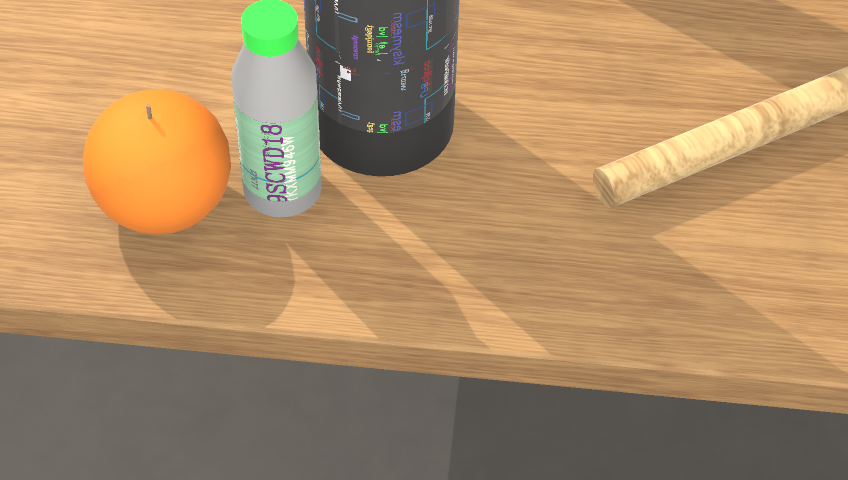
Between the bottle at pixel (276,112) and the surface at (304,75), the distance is 25 mm.
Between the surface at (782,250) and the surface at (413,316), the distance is 220 mm.
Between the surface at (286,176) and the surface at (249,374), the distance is 808 mm.
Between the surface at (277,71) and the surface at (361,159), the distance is 116 mm.
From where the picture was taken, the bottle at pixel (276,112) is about 975 mm away.
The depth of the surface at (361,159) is 1059 mm.
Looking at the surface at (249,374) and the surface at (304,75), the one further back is the surface at (249,374).
